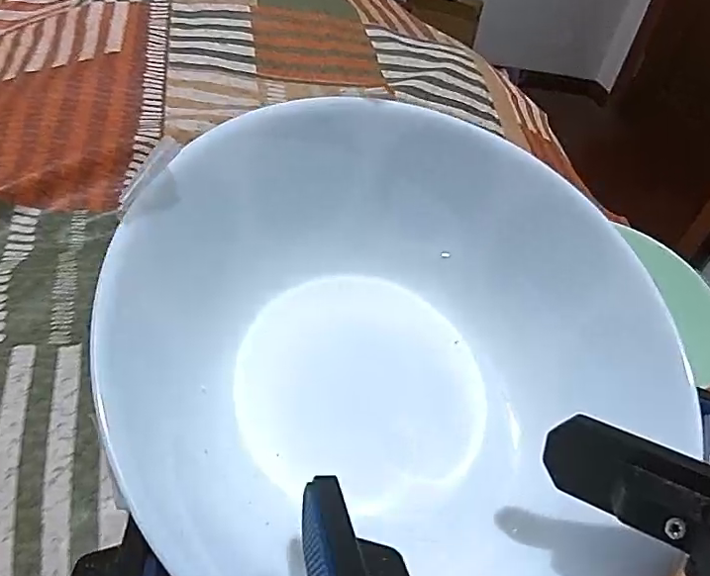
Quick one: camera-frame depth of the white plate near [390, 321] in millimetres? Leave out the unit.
171
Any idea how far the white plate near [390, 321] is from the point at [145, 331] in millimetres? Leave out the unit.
76
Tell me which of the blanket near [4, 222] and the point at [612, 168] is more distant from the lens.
point at [612, 168]
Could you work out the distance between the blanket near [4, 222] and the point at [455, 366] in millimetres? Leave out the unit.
295
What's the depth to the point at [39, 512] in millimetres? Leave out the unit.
208
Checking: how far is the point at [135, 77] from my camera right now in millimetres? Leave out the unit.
443
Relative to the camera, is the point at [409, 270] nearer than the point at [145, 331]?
No.
